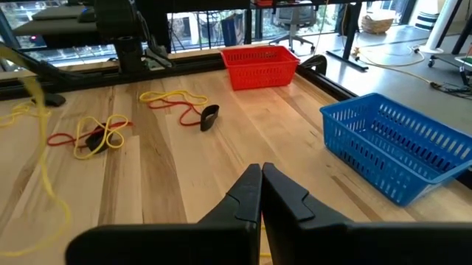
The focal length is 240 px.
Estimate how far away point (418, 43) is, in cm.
359.3
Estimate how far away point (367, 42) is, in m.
3.660
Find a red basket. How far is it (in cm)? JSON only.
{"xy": [261, 66], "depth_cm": 47.4}
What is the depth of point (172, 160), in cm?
32.3
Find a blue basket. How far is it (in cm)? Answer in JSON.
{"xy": [408, 154], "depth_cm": 32.3}
